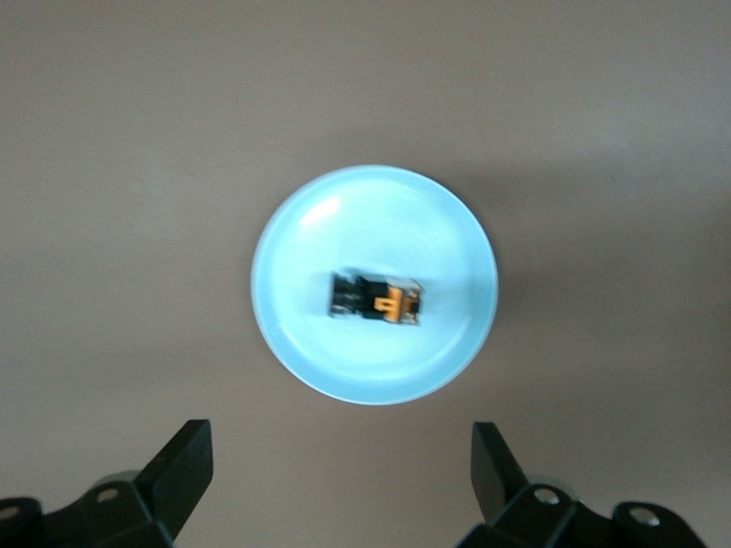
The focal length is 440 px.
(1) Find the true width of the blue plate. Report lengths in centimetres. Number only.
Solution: 18.7
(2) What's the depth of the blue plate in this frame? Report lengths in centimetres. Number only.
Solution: 34.1
